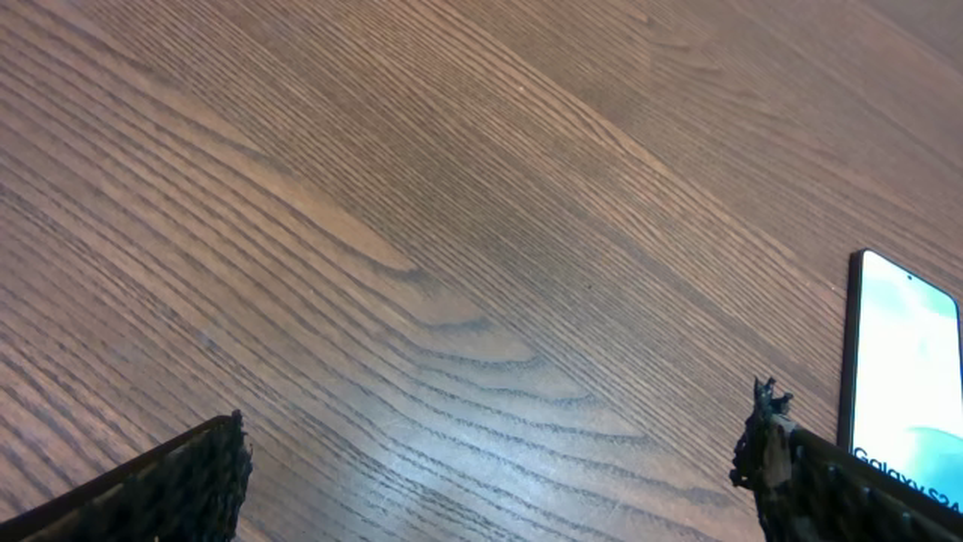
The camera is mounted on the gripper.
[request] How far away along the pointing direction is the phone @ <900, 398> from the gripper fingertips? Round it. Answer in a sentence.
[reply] In the pointing direction, the distance still to close between the jaws and the phone @ <900, 398> is 15 cm.
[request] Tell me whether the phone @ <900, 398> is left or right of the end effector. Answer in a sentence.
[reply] From the hand's current position, the phone @ <900, 398> is to the right.
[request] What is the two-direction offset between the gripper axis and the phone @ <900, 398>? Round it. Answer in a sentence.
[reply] The in-plane displacement from the gripper axis to the phone @ <900, 398> amounts to 24 cm to the right and 11 cm down.
